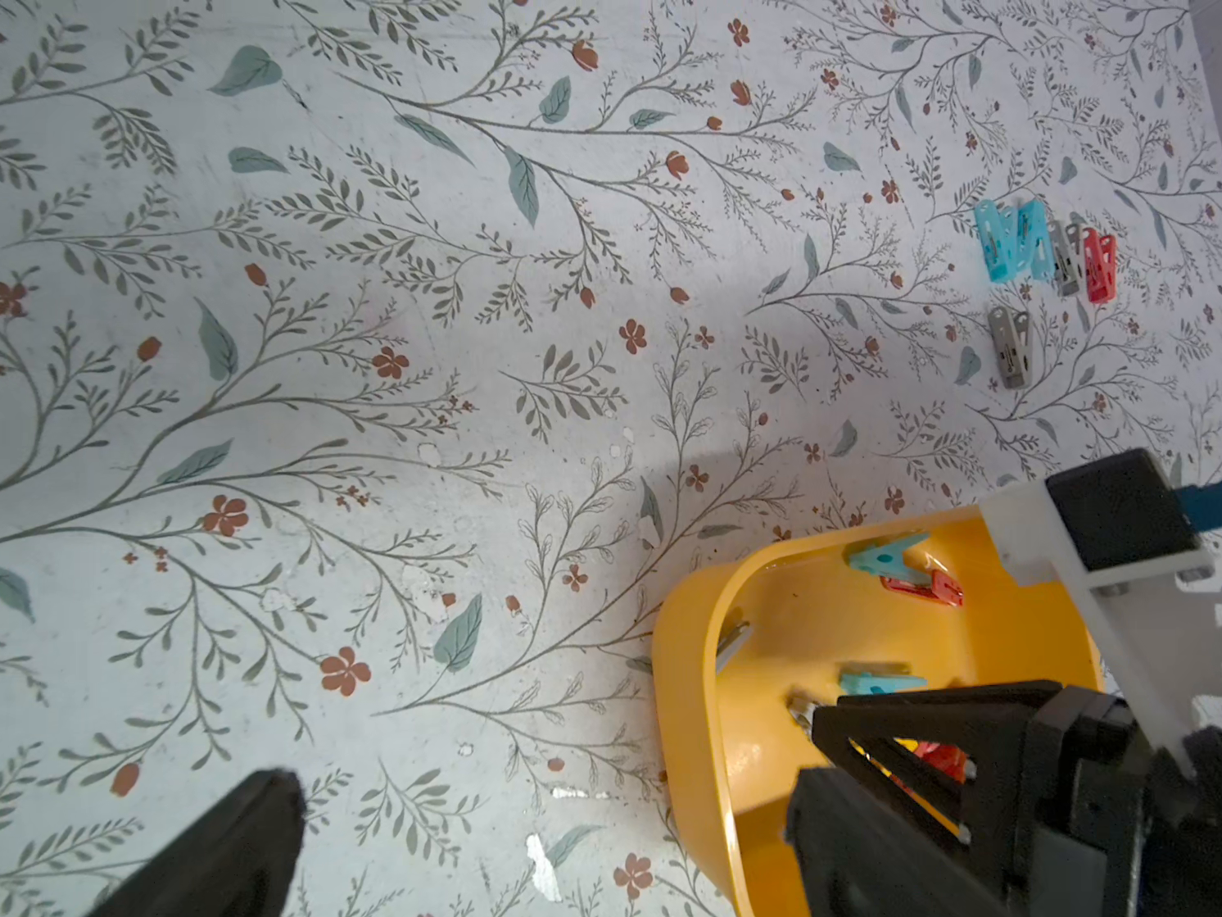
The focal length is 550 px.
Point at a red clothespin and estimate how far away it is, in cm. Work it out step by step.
Pixel: (1098, 243)
Endpoints: (1100, 236), (1100, 303)
Size in the image = 303 - 236 = 67 px
Actual size ≈ 5.4 cm
Depth = focal length · actual size / size in the image = 550 · 5.4 / 67 = 44.3 cm
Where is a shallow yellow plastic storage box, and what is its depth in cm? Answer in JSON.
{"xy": [825, 616], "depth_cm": 31.3}
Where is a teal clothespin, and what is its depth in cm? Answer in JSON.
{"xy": [880, 561], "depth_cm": 32.1}
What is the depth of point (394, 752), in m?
0.234
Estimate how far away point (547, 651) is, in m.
0.261
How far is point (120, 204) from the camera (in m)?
0.221
